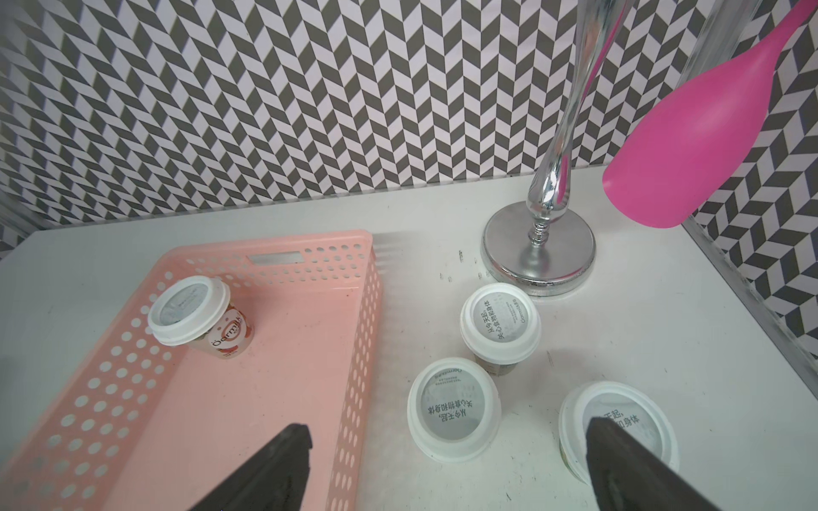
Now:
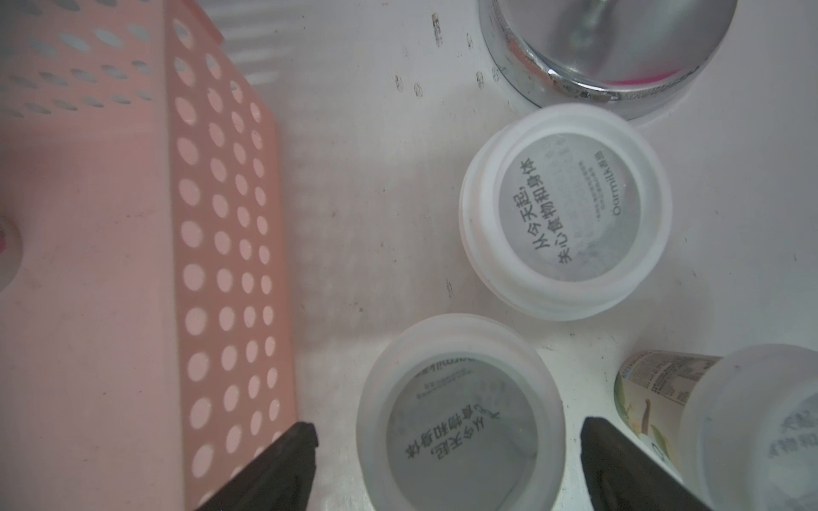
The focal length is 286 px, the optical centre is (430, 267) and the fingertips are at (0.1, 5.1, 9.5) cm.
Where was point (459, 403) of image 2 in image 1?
[454, 397]
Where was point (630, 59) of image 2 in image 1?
[559, 269]
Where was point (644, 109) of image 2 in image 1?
[563, 291]
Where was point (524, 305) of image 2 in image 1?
[484, 356]
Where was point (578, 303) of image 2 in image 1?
[505, 353]
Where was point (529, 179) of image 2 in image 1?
[487, 307]
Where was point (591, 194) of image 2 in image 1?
[511, 314]
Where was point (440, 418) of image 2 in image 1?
[445, 401]
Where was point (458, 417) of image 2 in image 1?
[453, 404]
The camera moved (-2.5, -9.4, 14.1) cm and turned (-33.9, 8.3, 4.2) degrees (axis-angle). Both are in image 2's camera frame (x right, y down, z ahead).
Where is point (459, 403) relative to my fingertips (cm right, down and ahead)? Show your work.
Match in image 1: (454, 397)
Lens distortion: small
With the camera's turn undone = (454, 397) rotated by (33.9, -8.3, -4.2) degrees = (414, 219)
Shift in y = 219 - 403 = -184 px
Pixels from centre = 219 - 267 = -48 px
Depth = (focal length * move down - pixels from centre * move ahead) / shift = (286 * (-9.4) - (-48) * 14.1) / (-184) = (-2688.4 - (-676.8)) / (-184) = -2011.6 / (-184) = 10.9 cm
Right of the camera ≈ 1.1 cm
Down from the camera ≈ 4.8 cm
From the fingertips = (right, down, depth) - fingertips = (1.1, 4.8, 10.9) - (0.1, 5.1, 9.5) = (1.0, -0.3, 1.4) cm
Would closing now pinch that exact spot? maybe
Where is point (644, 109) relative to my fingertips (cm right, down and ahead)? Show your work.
Match in image 1: (563, 291)
Lens distortion: small
With the camera's turn undone = (563, 291) rotated by (33.9, -8.3, -4.2) degrees = (525, 102)
Shift in x = 525 - 644 = -119 px
Pixels from centre = 525 - 430 = 95 px
Depth = (focal length * move right - pixels from centre * move ahead) / shift = (286 * (-2.5) - 95 * 14.1) / (-119) = (-715 - 1339.5) / (-119) = -2054.5 / (-119) = 17.3 cm
Right of the camera ≈ 12.9 cm
Down from the camera ≈ -9.0 cm
From the fingertips = (right, down, depth) - fingertips = (12.9, -9.0, 17.3) - (0.1, 5.1, 9.5) = (12.8, -14.1, 7.8) cm
Would closing now pinch that exact spot? no
